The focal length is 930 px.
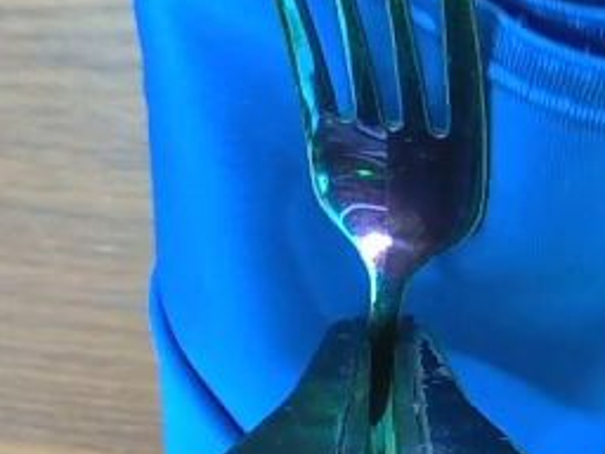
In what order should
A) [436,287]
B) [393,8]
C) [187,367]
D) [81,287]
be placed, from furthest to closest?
[81,287] → [187,367] → [436,287] → [393,8]

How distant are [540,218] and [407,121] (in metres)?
0.027

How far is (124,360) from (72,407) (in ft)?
0.083

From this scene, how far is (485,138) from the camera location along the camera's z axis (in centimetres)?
12.0

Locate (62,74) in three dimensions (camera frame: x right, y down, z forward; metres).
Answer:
(-0.042, -0.027, 0.169)

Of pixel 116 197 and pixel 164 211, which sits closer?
pixel 164 211

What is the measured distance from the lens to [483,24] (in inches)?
4.67

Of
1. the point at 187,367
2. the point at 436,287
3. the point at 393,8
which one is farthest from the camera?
the point at 187,367

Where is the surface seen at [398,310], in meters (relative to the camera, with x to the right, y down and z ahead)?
(0.013, 0.012, 0.128)

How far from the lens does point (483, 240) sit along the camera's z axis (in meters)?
0.134

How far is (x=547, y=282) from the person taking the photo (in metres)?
0.135

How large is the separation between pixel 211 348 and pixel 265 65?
0.163ft

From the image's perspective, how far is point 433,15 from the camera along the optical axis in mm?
118

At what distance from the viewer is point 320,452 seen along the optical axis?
92mm

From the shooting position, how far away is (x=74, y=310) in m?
0.202

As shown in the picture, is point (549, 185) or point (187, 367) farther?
point (187, 367)

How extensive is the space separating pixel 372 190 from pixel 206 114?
0.032 m

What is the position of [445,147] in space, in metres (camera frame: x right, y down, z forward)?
(0.018, -0.010, 0.118)

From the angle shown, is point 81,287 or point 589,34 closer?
point 589,34

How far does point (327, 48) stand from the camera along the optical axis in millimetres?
123

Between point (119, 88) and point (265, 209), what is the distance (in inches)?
1.64

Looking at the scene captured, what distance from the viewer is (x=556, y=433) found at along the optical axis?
0.148m
